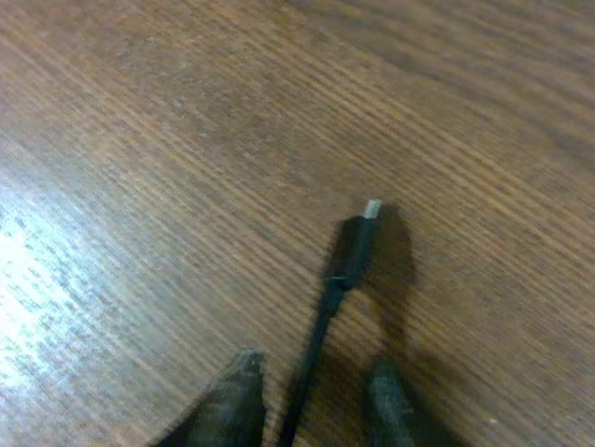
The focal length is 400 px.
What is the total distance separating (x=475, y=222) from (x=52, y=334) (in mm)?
123

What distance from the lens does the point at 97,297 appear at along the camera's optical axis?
119 mm

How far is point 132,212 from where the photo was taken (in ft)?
0.401

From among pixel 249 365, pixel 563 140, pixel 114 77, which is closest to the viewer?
pixel 249 365

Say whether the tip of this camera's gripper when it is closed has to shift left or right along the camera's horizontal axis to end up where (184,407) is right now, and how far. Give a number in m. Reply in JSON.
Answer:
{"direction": "left", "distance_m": 0.034}

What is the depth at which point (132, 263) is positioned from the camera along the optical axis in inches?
4.69

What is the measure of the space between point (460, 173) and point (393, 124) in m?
0.023

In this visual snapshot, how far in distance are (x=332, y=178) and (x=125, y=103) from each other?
71 millimetres

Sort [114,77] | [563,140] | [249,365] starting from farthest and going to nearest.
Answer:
[114,77] > [563,140] > [249,365]

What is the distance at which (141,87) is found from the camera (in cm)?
13.1

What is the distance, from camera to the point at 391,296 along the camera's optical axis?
10.5cm

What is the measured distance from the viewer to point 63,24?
0.141 meters

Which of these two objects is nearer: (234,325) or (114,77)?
(234,325)

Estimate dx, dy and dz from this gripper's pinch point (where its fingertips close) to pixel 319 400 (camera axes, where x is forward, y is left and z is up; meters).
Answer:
(0.008, -0.001, -0.011)

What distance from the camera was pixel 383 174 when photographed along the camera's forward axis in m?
0.112

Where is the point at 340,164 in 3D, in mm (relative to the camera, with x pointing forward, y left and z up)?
(115, -12, 17)

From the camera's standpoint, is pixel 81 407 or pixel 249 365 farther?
pixel 81 407

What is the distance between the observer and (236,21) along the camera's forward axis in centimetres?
13.0

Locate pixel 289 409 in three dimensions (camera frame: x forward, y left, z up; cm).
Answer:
(10.3, 0.2, -4.7)

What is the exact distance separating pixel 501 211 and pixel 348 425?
68mm

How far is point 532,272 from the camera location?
101 mm

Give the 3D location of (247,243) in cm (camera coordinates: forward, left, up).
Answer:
(11.5, 1.4, -0.6)

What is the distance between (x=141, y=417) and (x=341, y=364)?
56mm

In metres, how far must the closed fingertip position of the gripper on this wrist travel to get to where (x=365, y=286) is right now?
0.026

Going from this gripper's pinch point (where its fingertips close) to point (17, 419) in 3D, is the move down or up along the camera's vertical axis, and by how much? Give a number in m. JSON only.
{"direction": "down", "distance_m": 0.020}

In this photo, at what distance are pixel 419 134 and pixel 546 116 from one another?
3.5 cm
